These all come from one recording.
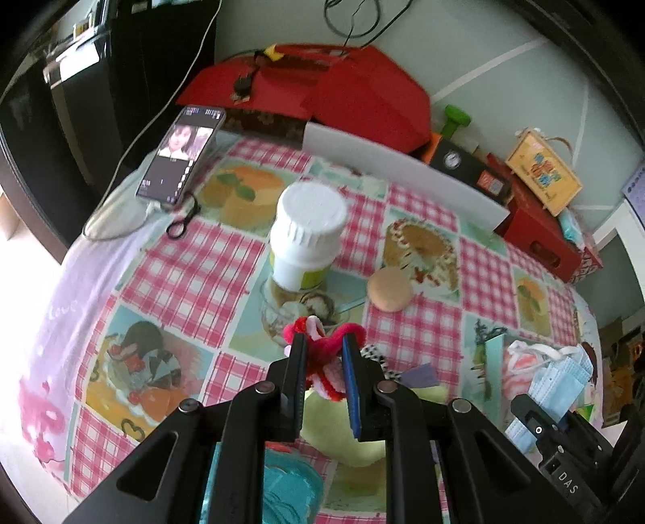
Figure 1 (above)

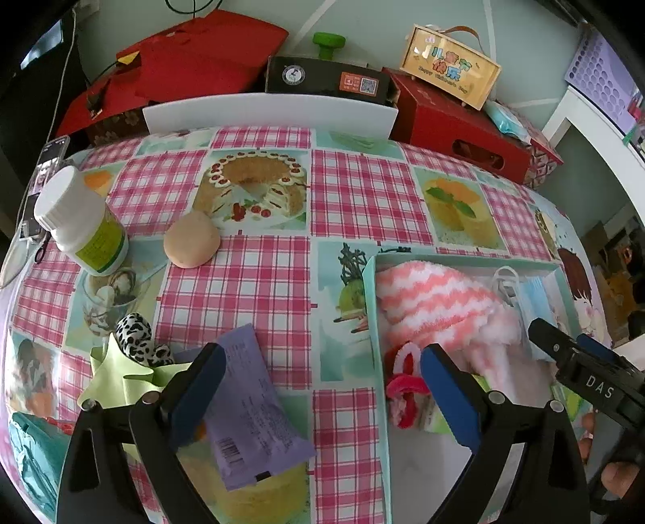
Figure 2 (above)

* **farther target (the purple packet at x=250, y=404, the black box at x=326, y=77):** black box
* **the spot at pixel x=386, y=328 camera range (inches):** 6.8
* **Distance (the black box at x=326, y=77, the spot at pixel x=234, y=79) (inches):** 5.0
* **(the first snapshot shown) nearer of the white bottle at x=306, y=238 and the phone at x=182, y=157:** white bottle
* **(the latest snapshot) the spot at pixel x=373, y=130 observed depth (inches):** 12.4
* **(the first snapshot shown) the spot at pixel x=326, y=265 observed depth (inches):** 7.8
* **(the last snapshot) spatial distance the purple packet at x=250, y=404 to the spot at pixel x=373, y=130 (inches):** 14.4
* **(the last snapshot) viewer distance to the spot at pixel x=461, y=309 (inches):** 5.7
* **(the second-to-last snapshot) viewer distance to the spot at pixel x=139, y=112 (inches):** 12.0
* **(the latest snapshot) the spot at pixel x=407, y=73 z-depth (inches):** 15.7
